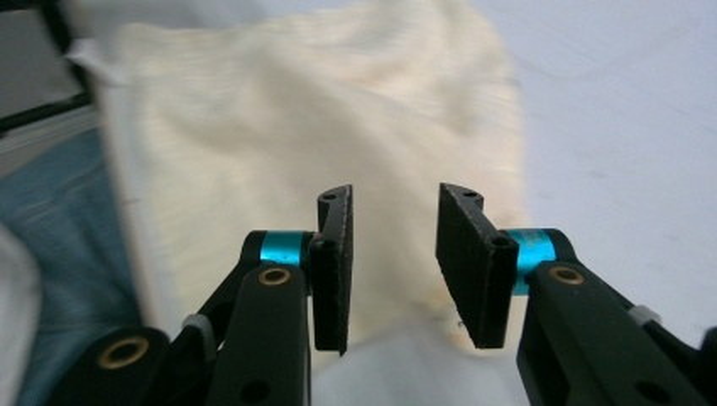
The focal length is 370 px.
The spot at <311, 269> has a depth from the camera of seven centimetres.
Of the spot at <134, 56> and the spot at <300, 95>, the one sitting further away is the spot at <134, 56>.
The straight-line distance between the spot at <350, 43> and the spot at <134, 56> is seventeen centimetres.
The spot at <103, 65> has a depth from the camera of twenty-nine centimetres.
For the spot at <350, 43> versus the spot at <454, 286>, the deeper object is the spot at <350, 43>.
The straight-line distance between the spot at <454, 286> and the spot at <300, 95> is nineteen centimetres.
